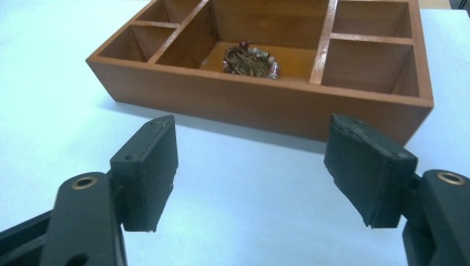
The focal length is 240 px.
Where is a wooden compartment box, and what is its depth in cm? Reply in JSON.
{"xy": [345, 44], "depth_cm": 18.3}
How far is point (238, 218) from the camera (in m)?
0.161
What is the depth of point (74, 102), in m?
0.256
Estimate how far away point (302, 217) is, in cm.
15.7
